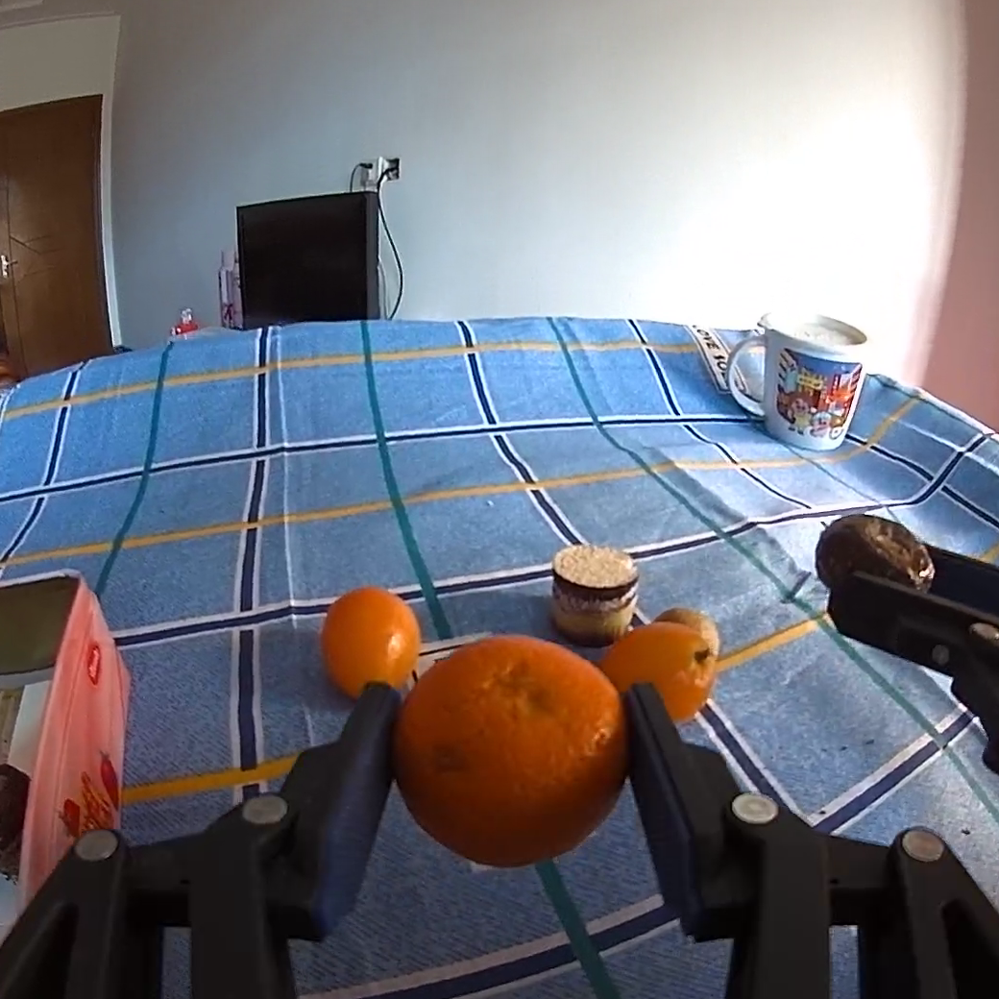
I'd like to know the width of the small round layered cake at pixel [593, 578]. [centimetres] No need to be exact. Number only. 3
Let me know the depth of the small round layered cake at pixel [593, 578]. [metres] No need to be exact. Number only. 0.22
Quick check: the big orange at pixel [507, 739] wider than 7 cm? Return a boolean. False
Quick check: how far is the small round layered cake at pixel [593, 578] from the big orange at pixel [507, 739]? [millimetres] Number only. 125
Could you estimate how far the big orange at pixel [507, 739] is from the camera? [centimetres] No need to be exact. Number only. 10
